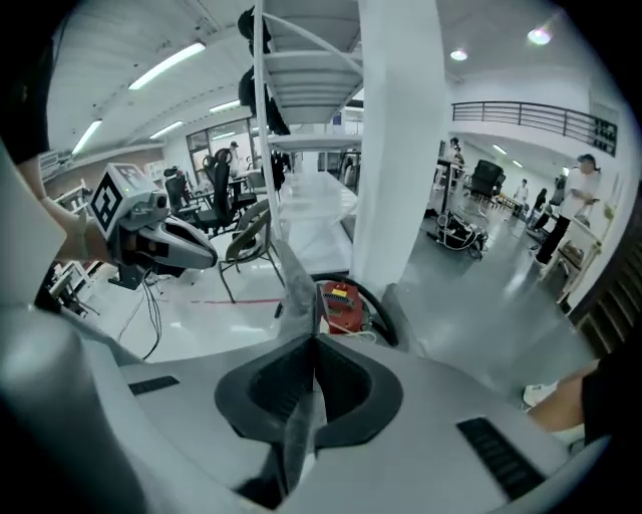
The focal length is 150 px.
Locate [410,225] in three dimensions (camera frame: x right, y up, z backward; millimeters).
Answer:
(410, 139, -608)

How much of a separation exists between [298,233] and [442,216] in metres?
1.426

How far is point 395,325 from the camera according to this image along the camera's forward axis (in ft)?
2.393

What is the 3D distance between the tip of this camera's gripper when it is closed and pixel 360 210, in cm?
70.2

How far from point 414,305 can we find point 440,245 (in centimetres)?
84.2

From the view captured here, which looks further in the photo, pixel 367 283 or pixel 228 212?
pixel 228 212

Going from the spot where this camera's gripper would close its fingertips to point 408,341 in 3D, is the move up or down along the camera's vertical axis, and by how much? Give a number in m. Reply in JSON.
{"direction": "down", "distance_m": 0.357}

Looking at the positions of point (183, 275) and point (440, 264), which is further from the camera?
point (183, 275)

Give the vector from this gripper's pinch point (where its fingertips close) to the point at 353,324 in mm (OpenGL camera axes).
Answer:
(137, -199, -420)

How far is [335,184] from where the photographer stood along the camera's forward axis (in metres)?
1.505

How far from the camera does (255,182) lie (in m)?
2.104

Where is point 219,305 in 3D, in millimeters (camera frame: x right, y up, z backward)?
(-790, -391, -1055)

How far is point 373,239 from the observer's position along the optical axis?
641mm

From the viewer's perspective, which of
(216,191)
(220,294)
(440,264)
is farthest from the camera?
(216,191)

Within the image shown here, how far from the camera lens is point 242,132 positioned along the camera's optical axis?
3.374 meters

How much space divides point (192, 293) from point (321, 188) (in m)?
1.555

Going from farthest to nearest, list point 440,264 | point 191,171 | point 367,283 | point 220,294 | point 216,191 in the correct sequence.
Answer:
point 191,171 → point 216,191 → point 220,294 → point 440,264 → point 367,283

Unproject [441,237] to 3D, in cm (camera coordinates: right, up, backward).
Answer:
(111.9, 17.4, -115.0)

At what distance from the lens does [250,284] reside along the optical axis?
1.252 meters

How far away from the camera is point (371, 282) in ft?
2.623

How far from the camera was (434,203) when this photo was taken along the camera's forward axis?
78.21 inches

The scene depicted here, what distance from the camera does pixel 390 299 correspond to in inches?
31.35

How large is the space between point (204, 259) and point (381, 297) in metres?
0.933

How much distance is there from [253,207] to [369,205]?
37.69 inches

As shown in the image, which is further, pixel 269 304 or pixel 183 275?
pixel 183 275

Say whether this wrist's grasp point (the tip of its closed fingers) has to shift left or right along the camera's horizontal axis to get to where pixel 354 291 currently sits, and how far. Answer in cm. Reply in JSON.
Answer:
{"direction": "right", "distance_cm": 16.9}

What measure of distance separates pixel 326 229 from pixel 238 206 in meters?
1.257
